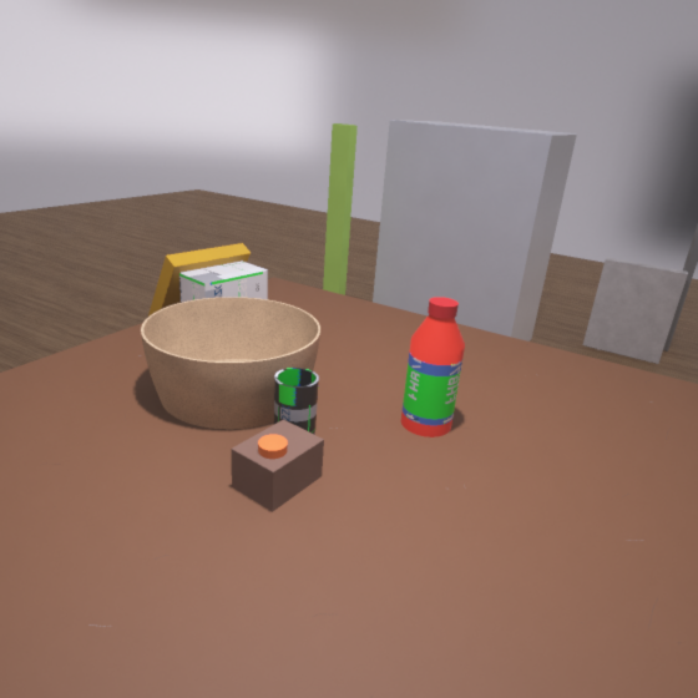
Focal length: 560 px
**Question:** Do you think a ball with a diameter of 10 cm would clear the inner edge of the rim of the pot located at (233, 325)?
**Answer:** yes

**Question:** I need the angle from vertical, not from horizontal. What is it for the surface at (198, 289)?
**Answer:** 1°

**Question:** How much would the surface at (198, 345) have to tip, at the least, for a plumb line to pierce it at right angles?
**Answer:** 77°

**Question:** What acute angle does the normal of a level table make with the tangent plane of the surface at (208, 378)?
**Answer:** 6°

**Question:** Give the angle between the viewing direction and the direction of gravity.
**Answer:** 66°

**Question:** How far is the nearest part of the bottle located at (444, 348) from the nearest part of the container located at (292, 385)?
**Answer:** 10 cm

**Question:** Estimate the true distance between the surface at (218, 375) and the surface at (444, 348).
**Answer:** 23 cm

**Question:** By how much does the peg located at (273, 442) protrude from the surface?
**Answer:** 1 cm

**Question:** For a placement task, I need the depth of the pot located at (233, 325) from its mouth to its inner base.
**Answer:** 8 cm

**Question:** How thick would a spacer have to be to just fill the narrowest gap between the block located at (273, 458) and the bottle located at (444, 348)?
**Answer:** 13 cm

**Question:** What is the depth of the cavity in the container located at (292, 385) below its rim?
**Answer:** 7 cm

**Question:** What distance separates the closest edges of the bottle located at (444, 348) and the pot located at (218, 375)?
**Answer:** 10 cm

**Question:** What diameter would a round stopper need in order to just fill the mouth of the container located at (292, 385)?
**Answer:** 4 cm

